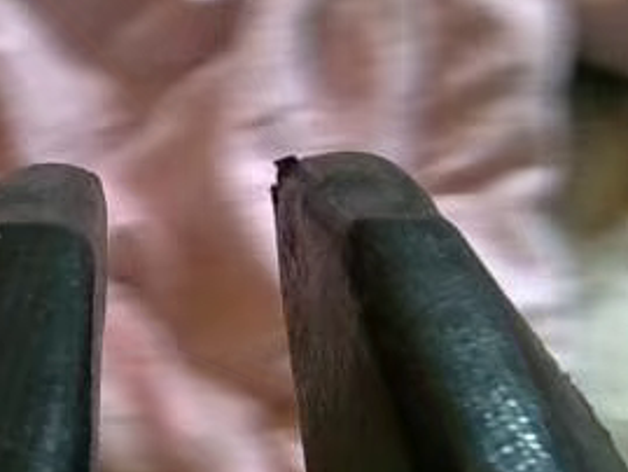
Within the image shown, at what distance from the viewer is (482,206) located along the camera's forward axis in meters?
0.27

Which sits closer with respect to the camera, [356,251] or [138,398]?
[356,251]

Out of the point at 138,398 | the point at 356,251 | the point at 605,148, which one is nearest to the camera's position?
the point at 356,251

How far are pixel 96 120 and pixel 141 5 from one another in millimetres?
38

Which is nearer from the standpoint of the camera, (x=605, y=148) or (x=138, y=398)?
(x=138, y=398)

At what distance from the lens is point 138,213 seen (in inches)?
9.96

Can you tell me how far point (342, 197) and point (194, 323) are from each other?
0.16 meters

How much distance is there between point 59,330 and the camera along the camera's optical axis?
0.06 m

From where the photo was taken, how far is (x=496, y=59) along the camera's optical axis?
0.28 meters

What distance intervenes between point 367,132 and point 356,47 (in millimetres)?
26

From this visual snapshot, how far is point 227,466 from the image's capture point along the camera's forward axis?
222 mm

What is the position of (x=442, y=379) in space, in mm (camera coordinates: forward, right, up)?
(62, 8, -9)

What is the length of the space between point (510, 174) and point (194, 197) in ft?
0.30

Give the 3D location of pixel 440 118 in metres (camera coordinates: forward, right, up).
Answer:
(0.275, 0.035, 0.034)

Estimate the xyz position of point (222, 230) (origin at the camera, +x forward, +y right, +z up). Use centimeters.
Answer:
(24.1, -2.4, 0.2)

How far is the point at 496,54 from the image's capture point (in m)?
0.28

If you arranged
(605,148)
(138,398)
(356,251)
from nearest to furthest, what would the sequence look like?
(356,251) → (138,398) → (605,148)

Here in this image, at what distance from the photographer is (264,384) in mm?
230

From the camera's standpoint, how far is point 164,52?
0.884ft

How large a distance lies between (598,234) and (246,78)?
0.12 meters

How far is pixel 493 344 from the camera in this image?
65 millimetres
